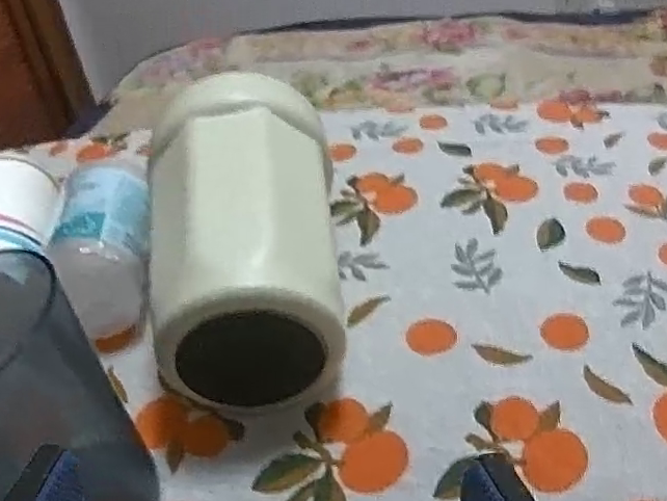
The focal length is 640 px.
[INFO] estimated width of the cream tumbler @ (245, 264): 7.1 cm.
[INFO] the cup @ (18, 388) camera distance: 15.9 cm.
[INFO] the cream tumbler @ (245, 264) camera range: 21.3 cm.
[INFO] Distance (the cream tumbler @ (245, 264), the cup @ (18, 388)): 8.7 cm.
